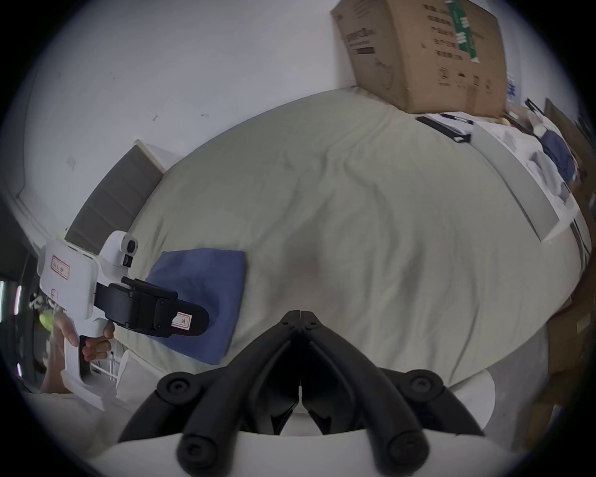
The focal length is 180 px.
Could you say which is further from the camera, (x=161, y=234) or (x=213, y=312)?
(x=161, y=234)

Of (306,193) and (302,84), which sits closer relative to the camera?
(306,193)

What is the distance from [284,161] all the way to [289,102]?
0.70 m

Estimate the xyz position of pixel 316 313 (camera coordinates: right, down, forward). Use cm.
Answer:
(2.1, 8.6, 19.1)

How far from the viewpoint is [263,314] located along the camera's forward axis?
211mm

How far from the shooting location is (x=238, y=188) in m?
0.40

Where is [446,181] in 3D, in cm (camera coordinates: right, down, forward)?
(25.0, -9.7, 21.8)

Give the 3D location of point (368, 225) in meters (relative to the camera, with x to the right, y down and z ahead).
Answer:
(0.097, -0.018, 0.229)

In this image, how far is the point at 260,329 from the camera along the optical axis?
0.20 meters

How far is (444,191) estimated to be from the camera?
211 mm

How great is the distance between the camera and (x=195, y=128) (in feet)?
2.93

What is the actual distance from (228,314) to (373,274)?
197 mm

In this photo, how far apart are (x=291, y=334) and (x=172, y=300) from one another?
139 millimetres

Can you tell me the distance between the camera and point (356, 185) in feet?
0.90

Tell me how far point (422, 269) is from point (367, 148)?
26.8 cm

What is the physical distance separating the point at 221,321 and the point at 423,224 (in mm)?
305

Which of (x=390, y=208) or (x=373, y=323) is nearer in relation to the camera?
(x=373, y=323)

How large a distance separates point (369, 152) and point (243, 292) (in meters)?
0.34

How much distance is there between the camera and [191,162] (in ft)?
2.61

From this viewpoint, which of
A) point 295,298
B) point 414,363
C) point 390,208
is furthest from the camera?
point 390,208

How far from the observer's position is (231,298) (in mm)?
229

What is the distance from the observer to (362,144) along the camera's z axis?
0.33m

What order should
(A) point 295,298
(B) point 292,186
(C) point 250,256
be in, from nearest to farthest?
(A) point 295,298 < (C) point 250,256 < (B) point 292,186
